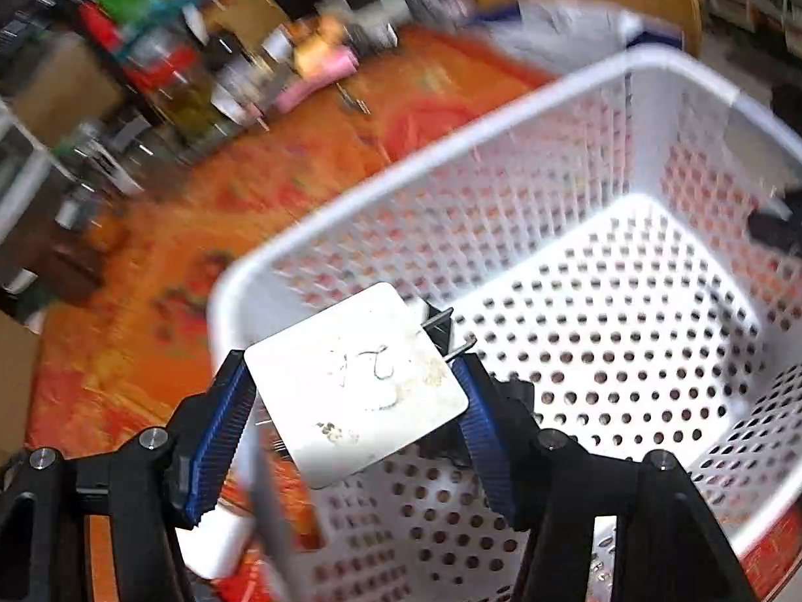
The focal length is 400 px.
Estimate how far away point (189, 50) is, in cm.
55.7
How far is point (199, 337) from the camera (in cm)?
41.1
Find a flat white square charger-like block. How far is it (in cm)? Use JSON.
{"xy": [357, 386], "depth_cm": 11.4}
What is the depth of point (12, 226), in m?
0.50
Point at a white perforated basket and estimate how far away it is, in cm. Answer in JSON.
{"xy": [495, 150], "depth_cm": 22.5}
